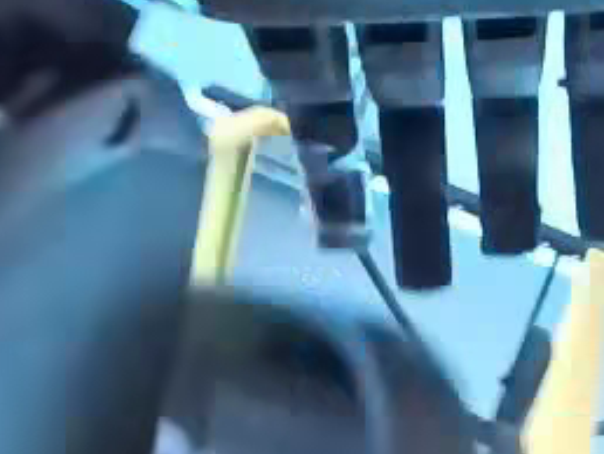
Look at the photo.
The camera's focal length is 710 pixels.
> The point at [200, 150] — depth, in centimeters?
8.4cm
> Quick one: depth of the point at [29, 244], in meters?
0.067m
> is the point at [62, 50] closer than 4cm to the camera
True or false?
false
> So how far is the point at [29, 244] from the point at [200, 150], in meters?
0.024m
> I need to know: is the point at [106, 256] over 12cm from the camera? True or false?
false
